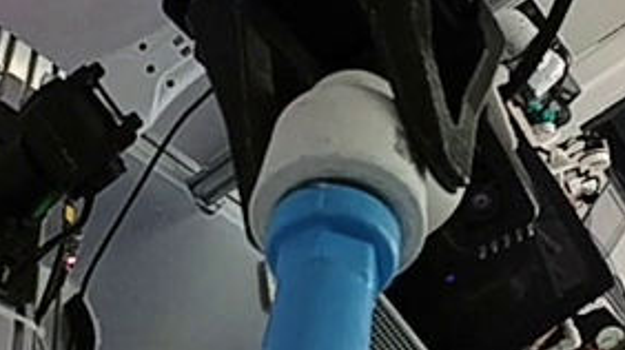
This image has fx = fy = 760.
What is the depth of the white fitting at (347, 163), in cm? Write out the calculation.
Real size ≈ 3.5 cm
Opposite edges: (268, 153), (430, 175)
Size in pixels = √((430 - 268)² + (175 - 153)²) = 163 px
Distance = focal length × real size / size in pixels = 760 × 3.5 / 163 = 16.3 cm
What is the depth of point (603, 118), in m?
5.611
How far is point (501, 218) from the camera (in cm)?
26.7
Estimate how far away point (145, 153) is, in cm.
81.3
